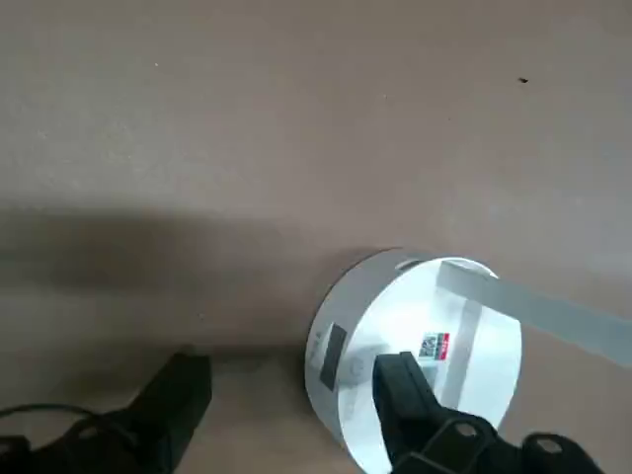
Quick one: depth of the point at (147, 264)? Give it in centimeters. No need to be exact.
about 16 cm
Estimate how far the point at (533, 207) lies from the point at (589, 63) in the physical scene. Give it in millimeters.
about 114 mm
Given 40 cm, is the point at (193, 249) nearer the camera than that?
yes
